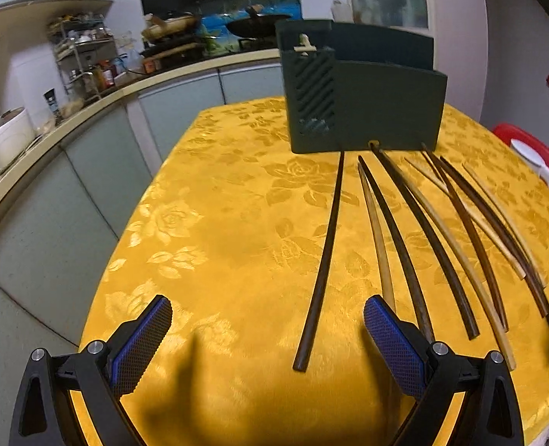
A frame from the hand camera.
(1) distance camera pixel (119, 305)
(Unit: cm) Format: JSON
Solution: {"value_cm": 15.2}
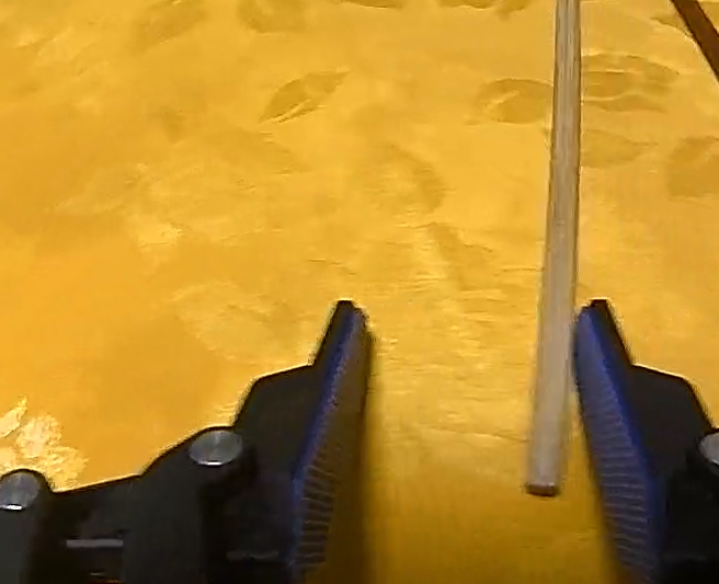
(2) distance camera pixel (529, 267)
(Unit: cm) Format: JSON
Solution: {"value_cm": 13.9}
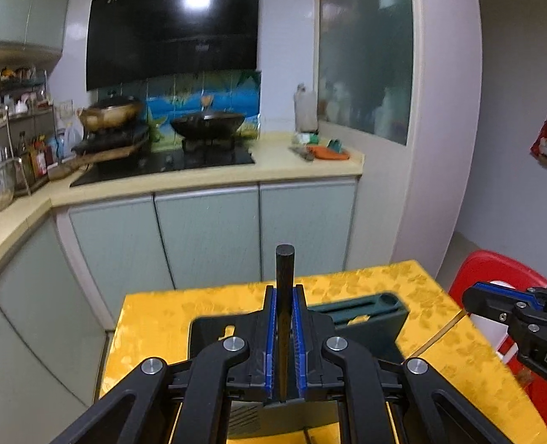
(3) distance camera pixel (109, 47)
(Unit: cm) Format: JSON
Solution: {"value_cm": 83.0}
